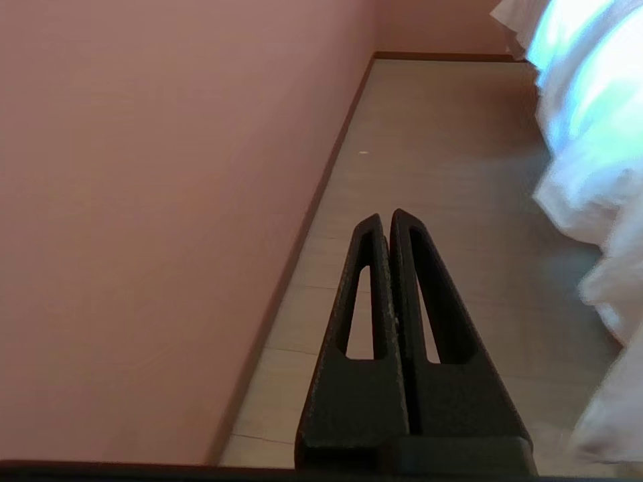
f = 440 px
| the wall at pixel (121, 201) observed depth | 19.1 in |
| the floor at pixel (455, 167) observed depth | 61.2 in |
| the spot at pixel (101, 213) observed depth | 17.9 in |
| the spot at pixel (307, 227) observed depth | 50.8 in |
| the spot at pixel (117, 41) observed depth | 18.1 in |
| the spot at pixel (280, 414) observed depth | 33.1 in |
